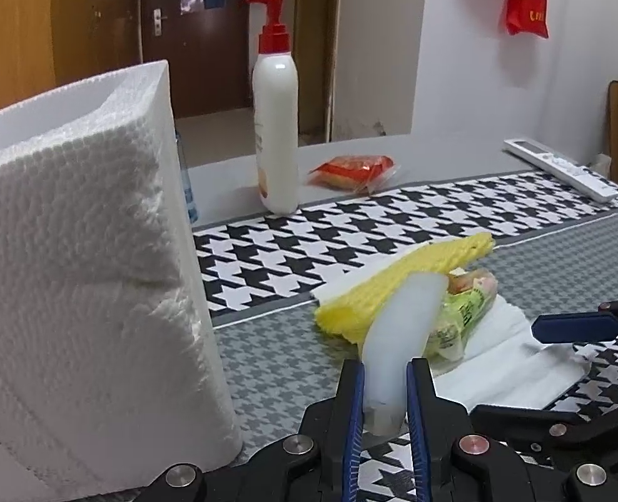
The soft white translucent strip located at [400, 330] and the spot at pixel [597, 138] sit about 2.43 m from each other.
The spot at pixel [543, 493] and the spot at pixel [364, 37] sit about 1.85 m from each other.
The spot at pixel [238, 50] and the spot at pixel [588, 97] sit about 3.01 m from each other.
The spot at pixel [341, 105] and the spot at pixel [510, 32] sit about 0.98 m from each other.
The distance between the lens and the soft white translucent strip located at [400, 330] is 0.13 m.
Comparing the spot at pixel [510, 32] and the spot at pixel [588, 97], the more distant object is the spot at pixel [588, 97].
